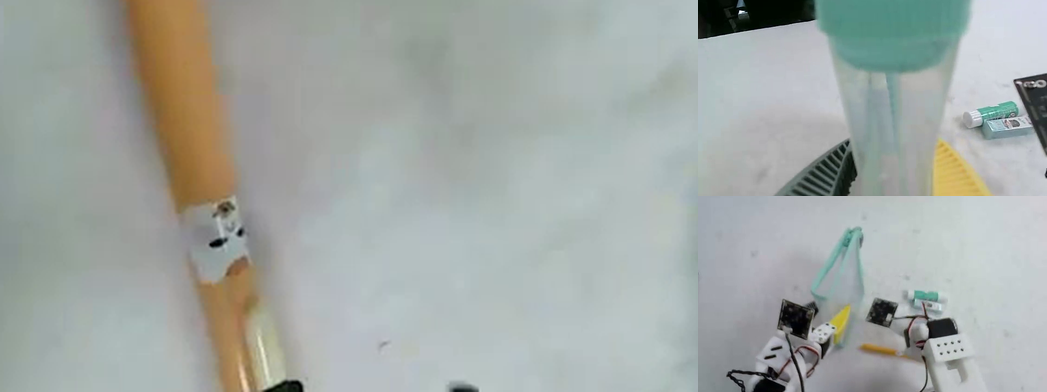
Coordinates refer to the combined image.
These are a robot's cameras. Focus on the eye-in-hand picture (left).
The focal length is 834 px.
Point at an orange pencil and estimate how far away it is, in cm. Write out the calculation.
Pixel: (173, 72)
Opposite edges: (153, 118), (219, 101)
Span in pixels = √((219 - 153)² + (118 - 101)²) = 68 px
Actual span ≈ 1.1 cm
Distance from the camera = focal length × actual span / span in pixels = 834 × 1.1 / 68 = 13.5 cm
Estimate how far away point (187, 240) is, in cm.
14.7
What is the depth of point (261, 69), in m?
0.140
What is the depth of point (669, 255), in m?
0.160
